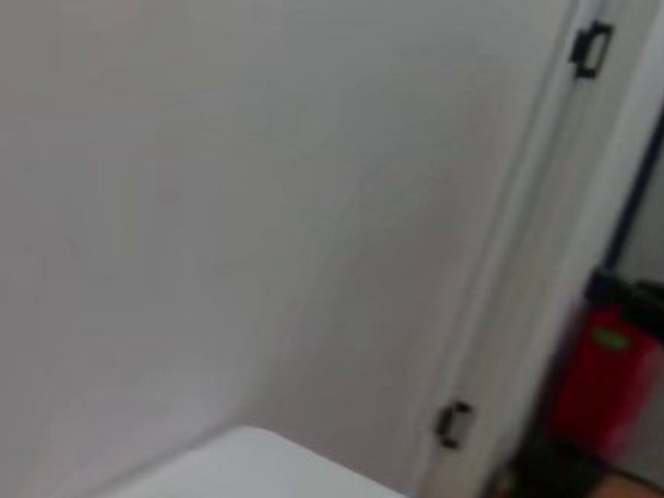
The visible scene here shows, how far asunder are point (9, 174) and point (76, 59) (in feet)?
0.20

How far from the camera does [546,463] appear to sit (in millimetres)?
2469

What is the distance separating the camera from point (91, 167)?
459mm

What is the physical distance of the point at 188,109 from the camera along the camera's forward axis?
1.705 feet

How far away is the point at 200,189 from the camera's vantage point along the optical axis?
22.28 inches

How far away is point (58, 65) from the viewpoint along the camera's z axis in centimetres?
40.9

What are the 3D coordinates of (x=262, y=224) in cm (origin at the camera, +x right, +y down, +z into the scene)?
(-5.0, -1.8, 66.6)

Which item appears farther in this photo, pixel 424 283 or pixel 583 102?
pixel 583 102

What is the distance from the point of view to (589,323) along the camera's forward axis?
2790 millimetres

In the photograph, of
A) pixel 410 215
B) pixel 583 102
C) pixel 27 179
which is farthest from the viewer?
pixel 583 102

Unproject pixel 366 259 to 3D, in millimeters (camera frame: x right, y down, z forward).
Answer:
(34, 10, 906)

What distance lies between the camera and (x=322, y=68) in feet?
2.18

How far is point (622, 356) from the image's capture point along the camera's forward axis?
2773mm

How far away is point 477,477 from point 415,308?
136.6cm

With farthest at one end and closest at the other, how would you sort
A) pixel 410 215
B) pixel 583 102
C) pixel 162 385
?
1. pixel 583 102
2. pixel 410 215
3. pixel 162 385

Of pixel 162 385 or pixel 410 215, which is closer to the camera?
pixel 162 385

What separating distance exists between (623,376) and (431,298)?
1786 millimetres

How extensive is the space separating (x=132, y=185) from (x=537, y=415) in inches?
98.00

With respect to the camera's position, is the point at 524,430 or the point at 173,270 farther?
the point at 524,430

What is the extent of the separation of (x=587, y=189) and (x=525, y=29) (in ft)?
3.23

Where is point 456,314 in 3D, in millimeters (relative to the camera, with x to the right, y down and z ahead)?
(174, 92, 1318)

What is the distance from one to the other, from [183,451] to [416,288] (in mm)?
472

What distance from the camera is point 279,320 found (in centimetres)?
76.1
